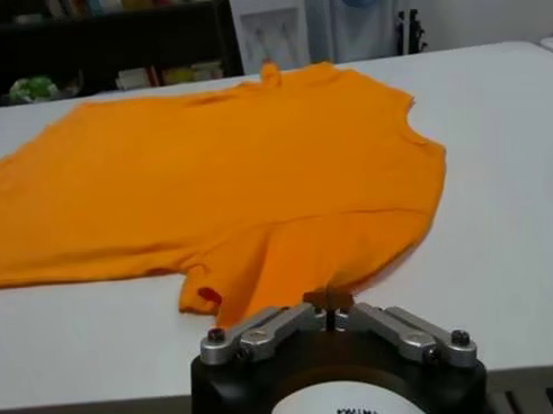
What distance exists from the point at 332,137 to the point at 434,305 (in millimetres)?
246

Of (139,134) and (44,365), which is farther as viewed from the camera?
(139,134)

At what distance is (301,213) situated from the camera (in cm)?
31.3

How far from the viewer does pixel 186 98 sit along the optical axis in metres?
0.61

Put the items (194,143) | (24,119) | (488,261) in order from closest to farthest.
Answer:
(488,261), (194,143), (24,119)

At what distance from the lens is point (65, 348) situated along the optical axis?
0.24 metres

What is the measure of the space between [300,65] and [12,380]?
5.275ft

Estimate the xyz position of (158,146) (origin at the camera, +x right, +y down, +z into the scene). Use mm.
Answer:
(-148, -76, 478)

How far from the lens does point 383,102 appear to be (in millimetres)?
473

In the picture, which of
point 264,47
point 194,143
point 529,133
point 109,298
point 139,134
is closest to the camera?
point 109,298

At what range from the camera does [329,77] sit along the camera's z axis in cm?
58.2

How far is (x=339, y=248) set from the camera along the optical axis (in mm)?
269

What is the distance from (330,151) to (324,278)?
0.18 metres

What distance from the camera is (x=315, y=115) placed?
48.1cm

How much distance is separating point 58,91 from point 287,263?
198.8cm

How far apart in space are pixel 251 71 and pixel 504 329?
1622 mm

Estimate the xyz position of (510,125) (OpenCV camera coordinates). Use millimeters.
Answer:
(255, -89, 379)

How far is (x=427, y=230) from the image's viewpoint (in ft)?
0.89

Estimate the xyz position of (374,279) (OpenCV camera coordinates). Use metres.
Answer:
(0.066, 0.049, 0.242)

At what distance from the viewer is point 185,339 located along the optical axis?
9.09 inches

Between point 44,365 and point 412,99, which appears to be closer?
point 44,365

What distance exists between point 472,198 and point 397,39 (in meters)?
1.83

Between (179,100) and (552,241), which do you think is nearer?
(552,241)
